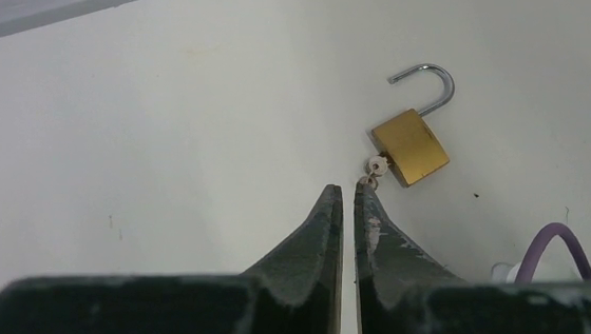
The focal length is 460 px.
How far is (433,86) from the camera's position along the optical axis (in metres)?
0.470

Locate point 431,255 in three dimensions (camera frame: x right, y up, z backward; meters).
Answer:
(0.126, -0.082, -0.416)

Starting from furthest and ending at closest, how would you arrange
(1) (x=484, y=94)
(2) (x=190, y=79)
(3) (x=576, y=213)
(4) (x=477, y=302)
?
(2) (x=190, y=79) → (1) (x=484, y=94) → (3) (x=576, y=213) → (4) (x=477, y=302)

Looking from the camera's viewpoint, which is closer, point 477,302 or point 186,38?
point 477,302

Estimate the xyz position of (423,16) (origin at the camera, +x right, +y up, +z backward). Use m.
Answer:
(0.147, 0.173, -0.499)

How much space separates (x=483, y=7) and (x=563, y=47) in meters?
0.101

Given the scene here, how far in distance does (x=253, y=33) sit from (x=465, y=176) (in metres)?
0.275

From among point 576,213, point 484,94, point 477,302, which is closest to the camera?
point 477,302

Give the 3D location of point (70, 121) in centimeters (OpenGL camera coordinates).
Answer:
(-22.3, 4.7, -48.6)

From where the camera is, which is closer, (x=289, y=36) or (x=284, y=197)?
(x=284, y=197)

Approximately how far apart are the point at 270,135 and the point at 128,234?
159 millimetres

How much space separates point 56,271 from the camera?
1.440ft

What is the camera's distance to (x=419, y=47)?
0.486m

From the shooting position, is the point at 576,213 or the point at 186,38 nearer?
the point at 576,213

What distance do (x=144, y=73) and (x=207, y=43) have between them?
7.3cm

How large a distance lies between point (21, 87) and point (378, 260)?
52.0 centimetres

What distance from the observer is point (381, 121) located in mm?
461

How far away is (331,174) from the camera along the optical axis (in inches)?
17.63

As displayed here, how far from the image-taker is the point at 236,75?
49.0 centimetres

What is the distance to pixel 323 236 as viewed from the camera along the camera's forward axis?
10.0 centimetres

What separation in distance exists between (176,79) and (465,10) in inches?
13.09

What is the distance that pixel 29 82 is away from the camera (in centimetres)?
50.4

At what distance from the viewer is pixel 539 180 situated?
1.407ft
